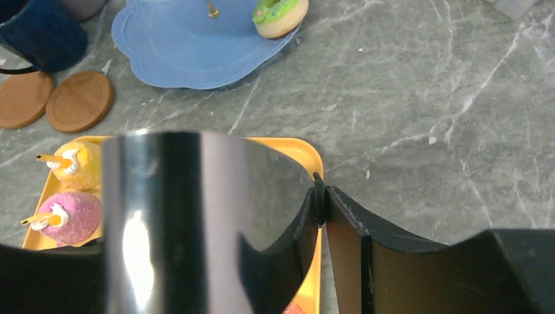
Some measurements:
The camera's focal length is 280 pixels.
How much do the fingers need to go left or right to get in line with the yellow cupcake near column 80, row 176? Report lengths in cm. Left 21.0 cm.
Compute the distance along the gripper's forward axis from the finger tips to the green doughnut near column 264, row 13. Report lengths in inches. Approx. 10.0 in.
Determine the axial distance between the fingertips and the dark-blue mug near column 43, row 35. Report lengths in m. Approx. 0.252 m.
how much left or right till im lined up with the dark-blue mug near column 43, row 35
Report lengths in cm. Left 28.9 cm.
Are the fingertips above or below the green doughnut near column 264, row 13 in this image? Below.
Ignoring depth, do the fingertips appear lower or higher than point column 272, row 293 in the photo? Higher.
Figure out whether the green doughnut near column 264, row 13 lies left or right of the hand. Left.
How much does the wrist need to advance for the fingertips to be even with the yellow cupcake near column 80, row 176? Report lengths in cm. Approx. 9.4 cm.
